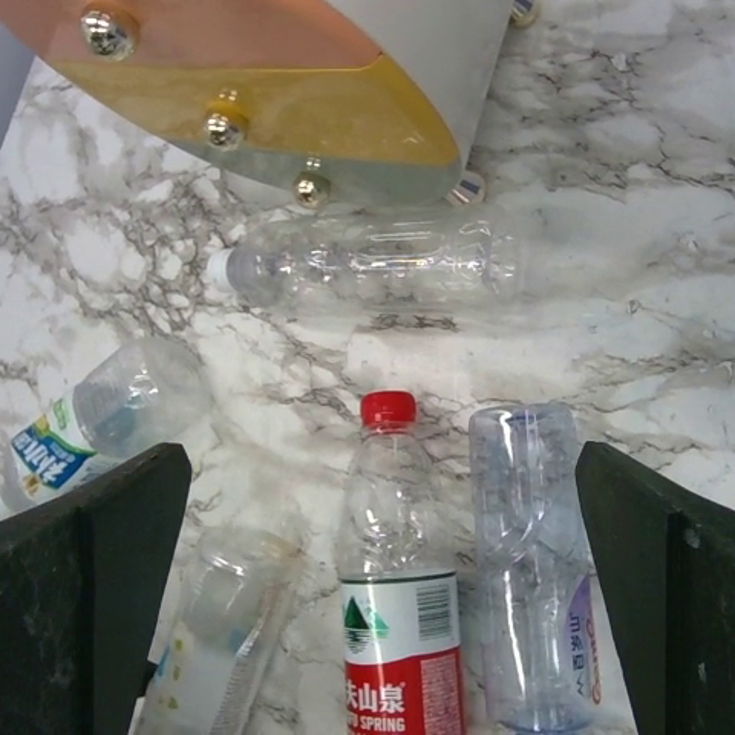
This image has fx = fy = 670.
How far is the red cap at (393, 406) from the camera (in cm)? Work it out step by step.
Real span ≈ 3.1 cm
Endpoints: (360, 410), (415, 405)
Span in the image = √((415 - 360)² + (410 - 405)²) = 55 px
Depth = focal length × real span / span in the image = 670 × 3.1 / 55 = 37.8 cm
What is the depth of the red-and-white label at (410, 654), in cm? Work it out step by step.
Real span ≈ 5.7 cm
Endpoints: (346, 657), (459, 652)
Span in the image = √((459 - 346)² + (657 - 652)²) = 113 px
Depth = focal length × real span / span in the image = 670 × 5.7 / 113 = 33.8 cm
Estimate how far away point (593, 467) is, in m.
0.14
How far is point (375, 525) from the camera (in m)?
0.41
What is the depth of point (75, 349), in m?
0.56
